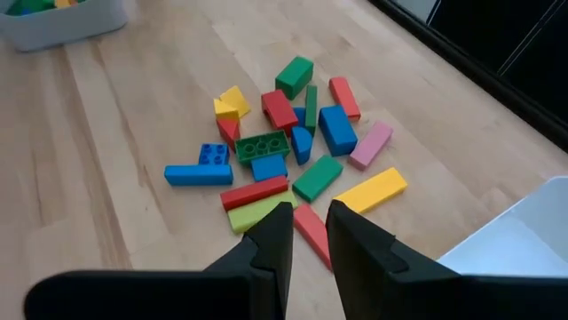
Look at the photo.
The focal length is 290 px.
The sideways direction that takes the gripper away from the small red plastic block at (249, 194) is right.
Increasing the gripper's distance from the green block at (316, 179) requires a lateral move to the left.
